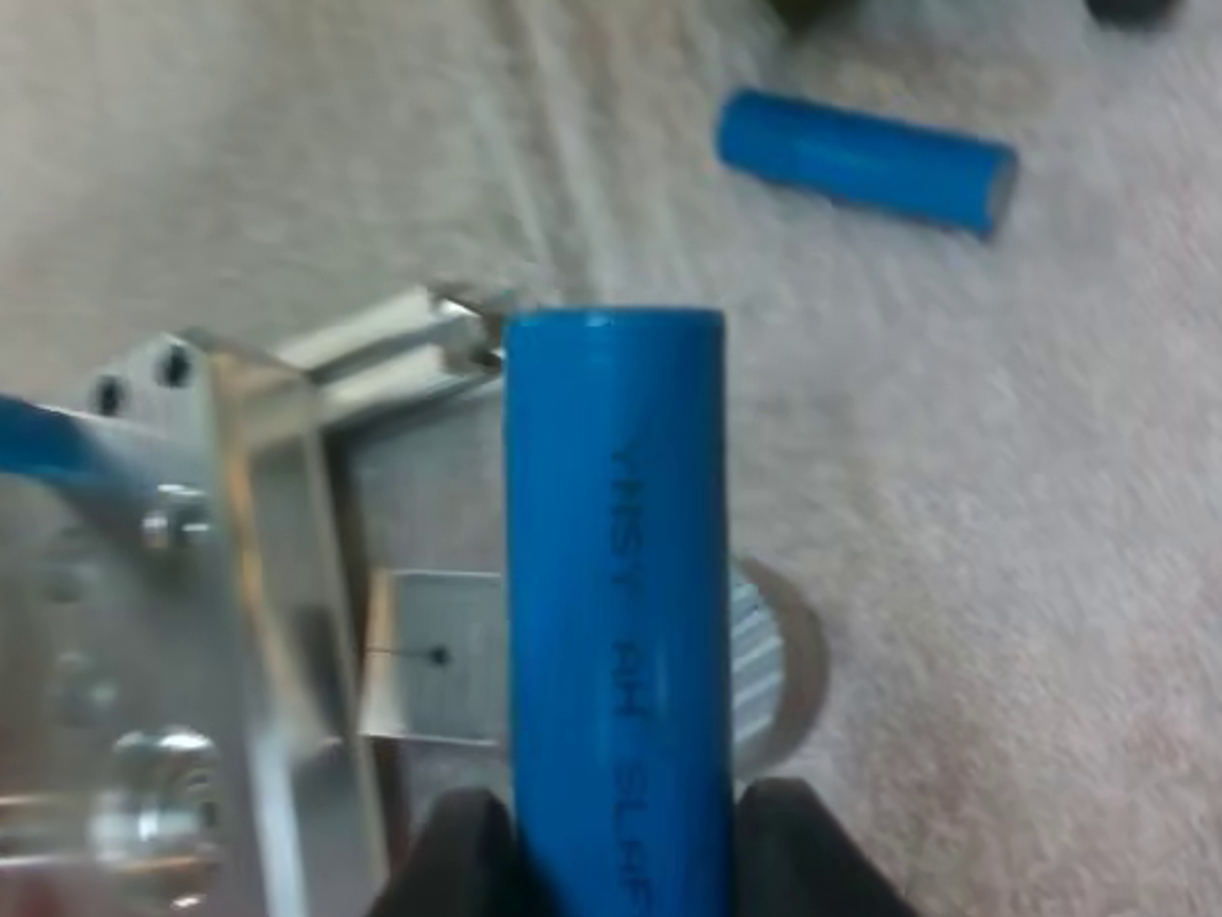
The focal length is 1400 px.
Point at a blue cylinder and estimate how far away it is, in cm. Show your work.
Pixel: (616, 391)
Edges: (511, 651), (727, 647)
Apparent size = √((727 − 511)² + (651 − 647)²) = 216 px
Real size ≈ 1.5 cm
Depth = focal length × real size / apparent size = 1400 × 1.5 / 216 = 9.7 cm
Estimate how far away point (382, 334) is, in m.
0.35
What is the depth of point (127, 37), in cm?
44.2
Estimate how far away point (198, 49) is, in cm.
42.6
